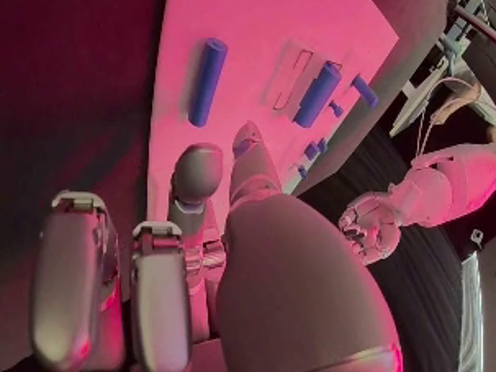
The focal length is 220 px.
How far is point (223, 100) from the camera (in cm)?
16.8
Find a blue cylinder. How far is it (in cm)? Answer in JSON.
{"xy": [215, 53], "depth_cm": 11.5}
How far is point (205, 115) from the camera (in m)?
0.146
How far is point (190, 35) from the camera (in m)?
0.111
